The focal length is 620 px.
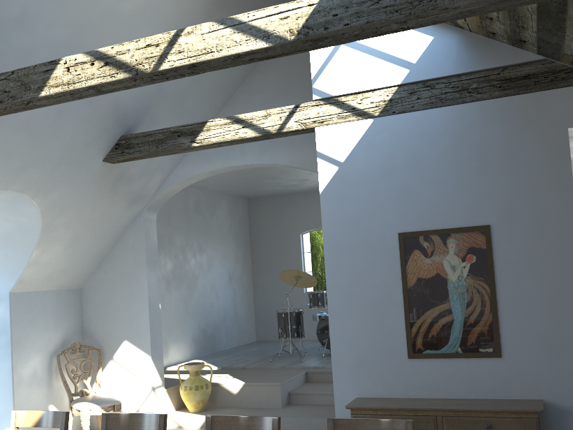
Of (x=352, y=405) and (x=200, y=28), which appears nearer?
(x=200, y=28)

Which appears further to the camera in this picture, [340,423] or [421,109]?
[421,109]

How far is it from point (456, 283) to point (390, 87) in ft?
5.76

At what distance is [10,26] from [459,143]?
3.54 m

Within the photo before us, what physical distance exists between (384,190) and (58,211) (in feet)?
11.3

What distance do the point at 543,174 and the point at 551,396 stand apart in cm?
171

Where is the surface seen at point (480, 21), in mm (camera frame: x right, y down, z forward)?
(1472, -1463, 4746)

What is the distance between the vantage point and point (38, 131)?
5488 millimetres

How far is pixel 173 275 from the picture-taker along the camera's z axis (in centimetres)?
1002

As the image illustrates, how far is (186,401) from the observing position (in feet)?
25.1

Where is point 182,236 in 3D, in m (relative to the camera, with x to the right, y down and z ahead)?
(-1.75, 0.37, 10.40)

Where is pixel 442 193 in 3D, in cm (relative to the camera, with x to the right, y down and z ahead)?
(128, -17, 508)

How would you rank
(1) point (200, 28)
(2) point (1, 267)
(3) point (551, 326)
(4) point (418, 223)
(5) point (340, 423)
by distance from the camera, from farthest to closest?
(2) point (1, 267) → (4) point (418, 223) → (3) point (551, 326) → (1) point (200, 28) → (5) point (340, 423)

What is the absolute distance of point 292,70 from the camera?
706cm

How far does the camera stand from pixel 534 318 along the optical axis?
476cm

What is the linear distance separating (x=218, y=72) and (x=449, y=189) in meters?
3.02

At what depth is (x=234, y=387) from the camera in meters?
7.86

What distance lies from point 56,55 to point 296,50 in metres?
2.38

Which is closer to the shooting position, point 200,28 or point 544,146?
point 200,28

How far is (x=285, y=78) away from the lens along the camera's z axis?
7.09 m

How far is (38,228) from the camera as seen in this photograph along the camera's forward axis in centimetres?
650

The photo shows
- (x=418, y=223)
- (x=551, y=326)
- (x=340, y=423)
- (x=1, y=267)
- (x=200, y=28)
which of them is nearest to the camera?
(x=340, y=423)

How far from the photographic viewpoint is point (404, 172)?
205 inches
